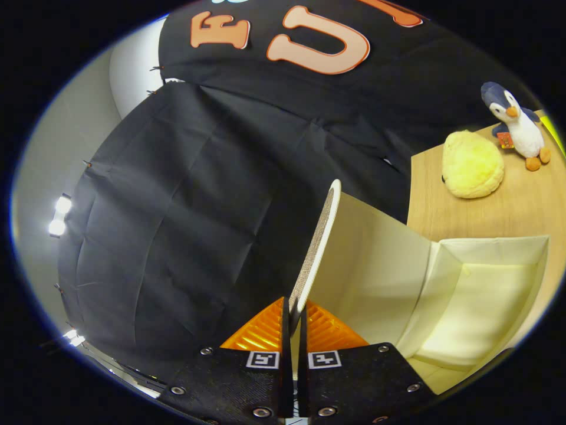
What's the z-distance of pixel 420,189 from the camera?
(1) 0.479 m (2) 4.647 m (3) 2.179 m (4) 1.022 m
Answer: 1
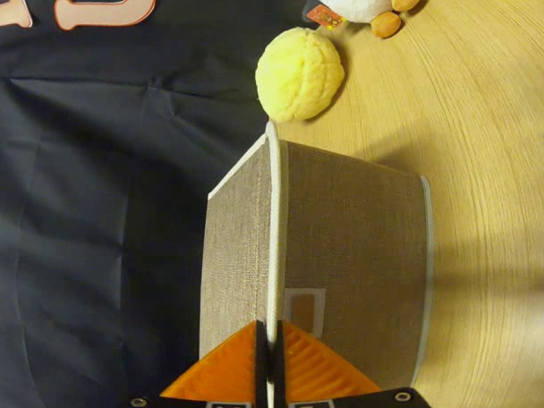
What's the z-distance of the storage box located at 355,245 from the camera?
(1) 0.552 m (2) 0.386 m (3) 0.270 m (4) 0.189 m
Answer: 4
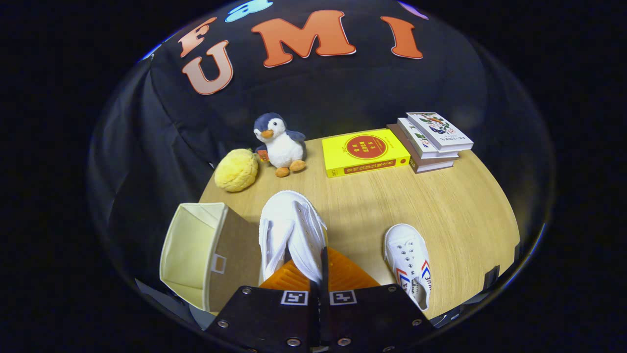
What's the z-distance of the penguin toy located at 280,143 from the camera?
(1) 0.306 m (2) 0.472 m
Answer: 2
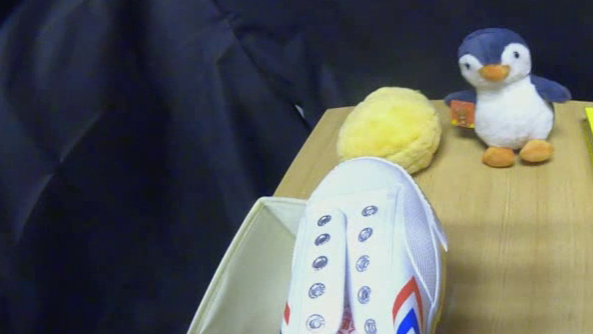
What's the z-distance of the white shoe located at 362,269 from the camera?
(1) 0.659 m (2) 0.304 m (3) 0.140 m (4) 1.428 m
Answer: 3
